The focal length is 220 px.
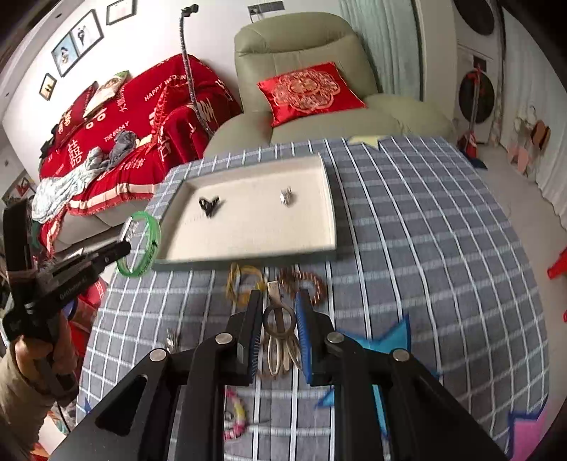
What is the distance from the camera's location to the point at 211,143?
0.744 meters

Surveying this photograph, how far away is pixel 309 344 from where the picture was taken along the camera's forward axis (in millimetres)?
73

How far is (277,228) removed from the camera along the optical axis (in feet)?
1.042

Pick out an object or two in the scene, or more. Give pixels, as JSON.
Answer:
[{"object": "hair clip", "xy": [280, 329]}]

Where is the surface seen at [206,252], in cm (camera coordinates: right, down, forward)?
(-10.7, 1.6, 32.0)

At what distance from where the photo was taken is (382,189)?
0.324 metres

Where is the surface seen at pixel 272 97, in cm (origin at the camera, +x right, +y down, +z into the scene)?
(-2.4, -67.0, 85.2)

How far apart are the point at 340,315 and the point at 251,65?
1279 mm

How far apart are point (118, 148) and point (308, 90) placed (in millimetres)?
1316

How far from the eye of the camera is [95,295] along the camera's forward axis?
1.955 ft

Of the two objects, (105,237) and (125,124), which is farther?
(105,237)

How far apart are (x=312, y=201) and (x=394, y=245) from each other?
0.471 feet

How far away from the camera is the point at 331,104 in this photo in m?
0.754

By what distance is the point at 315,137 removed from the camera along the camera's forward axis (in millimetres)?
670

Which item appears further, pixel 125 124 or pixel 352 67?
pixel 125 124

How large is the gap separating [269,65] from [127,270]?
4.017ft

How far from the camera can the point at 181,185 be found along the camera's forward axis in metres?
0.417

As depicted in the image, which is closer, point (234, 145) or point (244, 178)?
point (244, 178)
